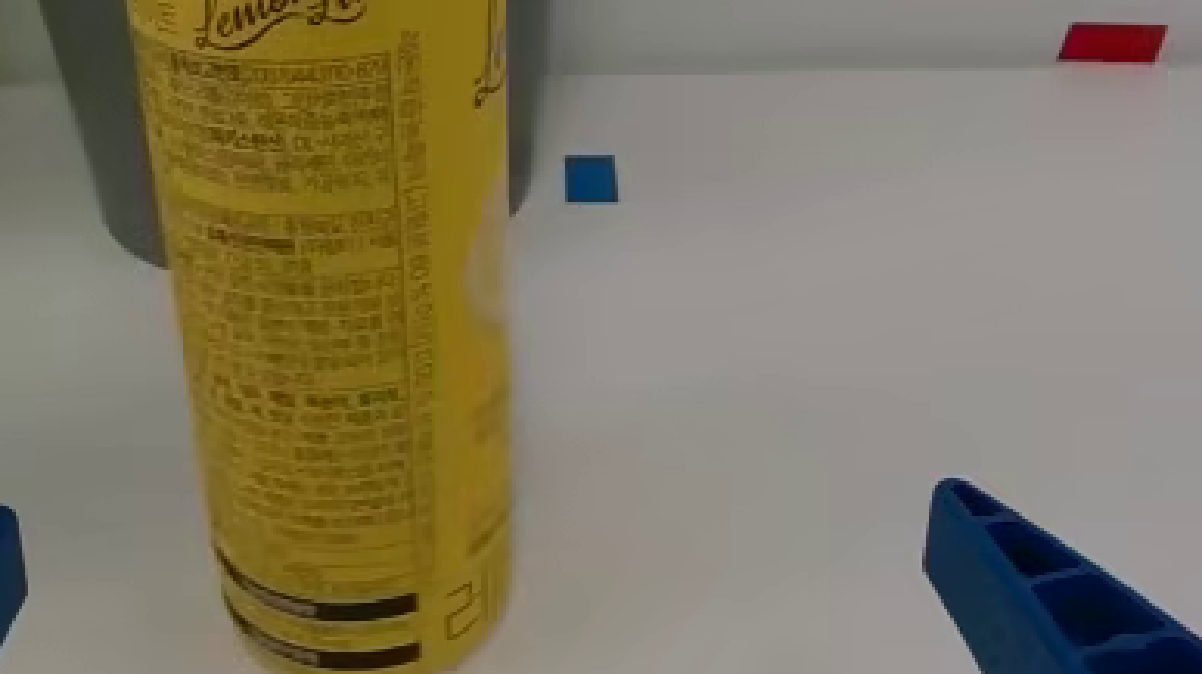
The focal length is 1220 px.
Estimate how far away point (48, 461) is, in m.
0.313
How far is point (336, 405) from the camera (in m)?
0.211
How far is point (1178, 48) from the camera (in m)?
0.547
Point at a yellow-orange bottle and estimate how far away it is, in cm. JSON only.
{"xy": [318, 4], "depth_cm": 17.8}
